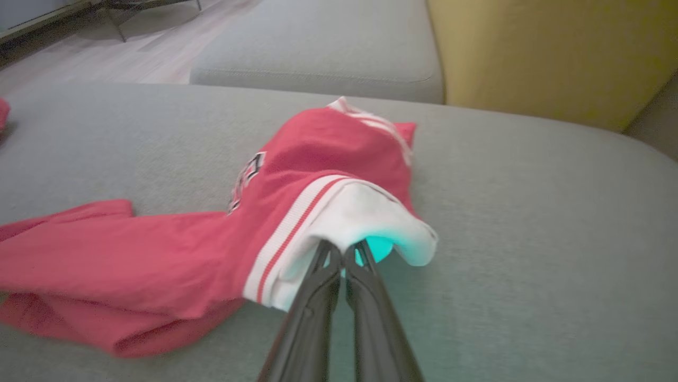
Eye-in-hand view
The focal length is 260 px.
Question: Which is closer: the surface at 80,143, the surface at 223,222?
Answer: The surface at 223,222

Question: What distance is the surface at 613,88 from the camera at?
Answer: Around 38.2 centimeters

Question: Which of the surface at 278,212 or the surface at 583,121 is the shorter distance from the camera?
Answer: The surface at 278,212

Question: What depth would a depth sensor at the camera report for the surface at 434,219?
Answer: Around 22.4 centimeters

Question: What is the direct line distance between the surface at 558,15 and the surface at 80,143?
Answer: Around 63.3 centimeters

